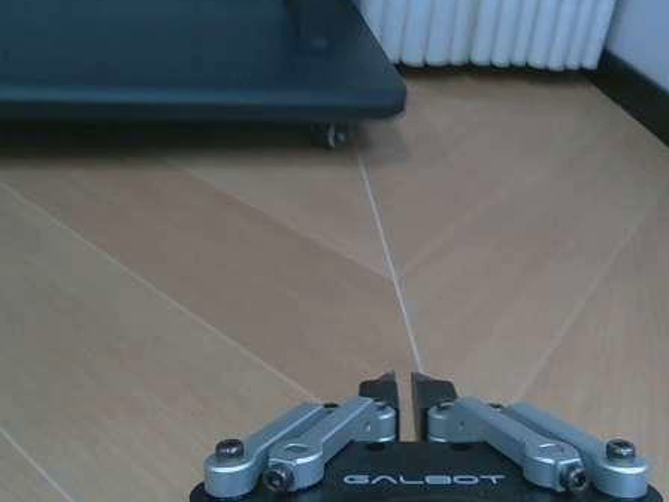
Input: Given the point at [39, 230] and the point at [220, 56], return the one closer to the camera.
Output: the point at [39, 230]
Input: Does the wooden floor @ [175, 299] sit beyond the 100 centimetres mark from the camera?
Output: no
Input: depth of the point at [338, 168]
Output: 65.5 centimetres
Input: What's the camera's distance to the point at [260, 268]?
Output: 50.3 centimetres
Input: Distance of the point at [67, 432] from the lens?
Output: 36.2 centimetres
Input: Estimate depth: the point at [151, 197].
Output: 57.9 centimetres
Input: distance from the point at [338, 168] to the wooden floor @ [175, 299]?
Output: 26.4 centimetres
